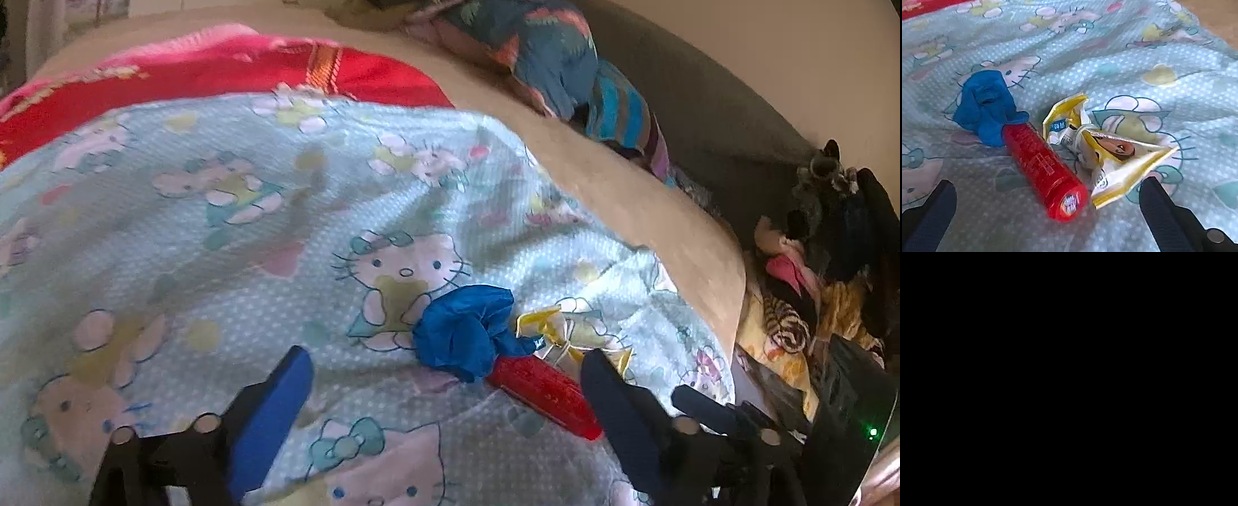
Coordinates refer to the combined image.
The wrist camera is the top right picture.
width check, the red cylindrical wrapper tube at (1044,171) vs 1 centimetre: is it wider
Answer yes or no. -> Yes.
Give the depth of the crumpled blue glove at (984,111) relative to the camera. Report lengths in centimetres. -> 20.8 centimetres.
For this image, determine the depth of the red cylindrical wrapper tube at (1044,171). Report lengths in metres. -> 0.166 metres.
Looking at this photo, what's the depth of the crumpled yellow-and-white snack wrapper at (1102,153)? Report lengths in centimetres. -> 18.0 centimetres.
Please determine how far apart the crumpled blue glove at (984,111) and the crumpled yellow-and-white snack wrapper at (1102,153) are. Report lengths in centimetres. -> 10.0 centimetres.
